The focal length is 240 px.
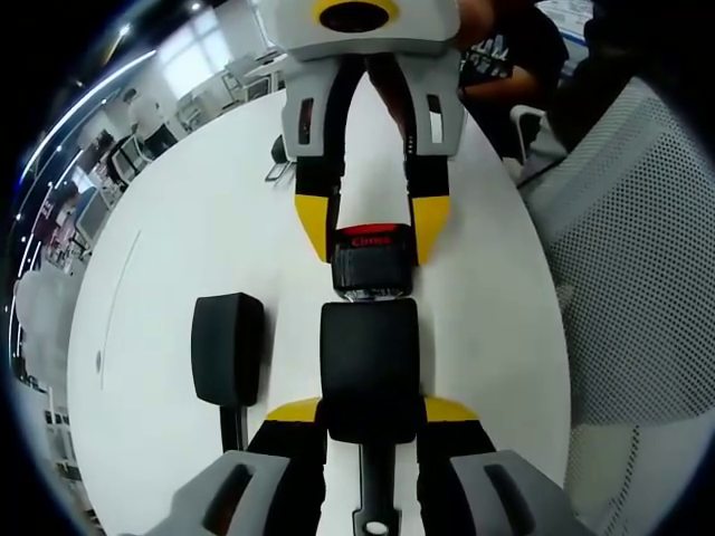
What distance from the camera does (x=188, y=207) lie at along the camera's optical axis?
235 millimetres

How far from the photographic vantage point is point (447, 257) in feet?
0.506

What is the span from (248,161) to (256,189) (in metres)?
0.075

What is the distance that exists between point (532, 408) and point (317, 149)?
0.651 ft

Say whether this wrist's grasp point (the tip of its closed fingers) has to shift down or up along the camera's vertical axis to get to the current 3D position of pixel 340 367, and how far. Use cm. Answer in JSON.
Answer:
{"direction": "up", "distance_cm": 1.9}

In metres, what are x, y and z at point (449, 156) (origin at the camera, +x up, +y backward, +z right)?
(0.068, -0.107, 0.043)

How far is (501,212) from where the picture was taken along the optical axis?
0.538 ft

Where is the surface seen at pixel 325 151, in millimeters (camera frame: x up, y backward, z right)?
(75, -116, -24)

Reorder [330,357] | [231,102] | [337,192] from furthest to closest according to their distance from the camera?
1. [231,102]
2. [337,192]
3. [330,357]

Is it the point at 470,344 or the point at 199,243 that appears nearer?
the point at 470,344

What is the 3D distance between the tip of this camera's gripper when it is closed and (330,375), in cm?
2.7

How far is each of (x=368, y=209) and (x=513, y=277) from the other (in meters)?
0.120

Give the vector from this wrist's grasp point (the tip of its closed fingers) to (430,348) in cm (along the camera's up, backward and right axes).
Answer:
(2.1, -1.6, 3.3)

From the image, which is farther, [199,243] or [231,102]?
[231,102]

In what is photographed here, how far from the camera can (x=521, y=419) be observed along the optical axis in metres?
0.104

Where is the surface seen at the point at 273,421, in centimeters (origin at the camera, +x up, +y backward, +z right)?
(-5.3, -7.6, -3.7)

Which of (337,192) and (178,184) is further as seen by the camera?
(178,184)

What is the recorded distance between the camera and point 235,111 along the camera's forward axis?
39.7 centimetres

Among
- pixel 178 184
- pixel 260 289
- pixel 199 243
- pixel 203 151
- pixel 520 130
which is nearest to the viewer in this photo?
pixel 260 289

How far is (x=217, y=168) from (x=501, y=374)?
398mm

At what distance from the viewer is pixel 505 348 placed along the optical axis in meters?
0.124

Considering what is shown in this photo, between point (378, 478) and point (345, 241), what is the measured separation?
14.0 centimetres

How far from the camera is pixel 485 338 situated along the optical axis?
12.9 cm

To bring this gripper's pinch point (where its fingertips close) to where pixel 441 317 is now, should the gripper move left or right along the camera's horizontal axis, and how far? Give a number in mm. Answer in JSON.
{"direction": "right", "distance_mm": 41}

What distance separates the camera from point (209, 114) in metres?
2.309

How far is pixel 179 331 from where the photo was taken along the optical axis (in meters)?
0.160

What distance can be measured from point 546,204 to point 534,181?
0.123 feet
